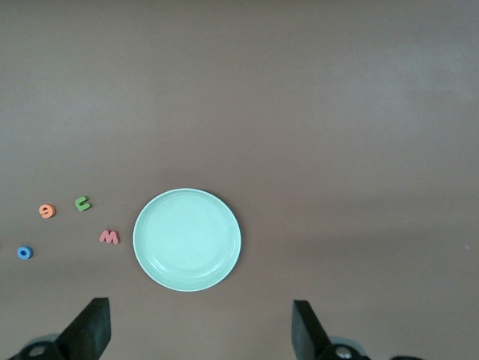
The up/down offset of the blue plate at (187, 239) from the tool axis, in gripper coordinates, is 74 millimeters down.
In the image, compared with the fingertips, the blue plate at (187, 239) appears higher.
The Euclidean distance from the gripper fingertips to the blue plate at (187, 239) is 431 millimeters.
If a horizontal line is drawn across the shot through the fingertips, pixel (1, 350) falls below it.
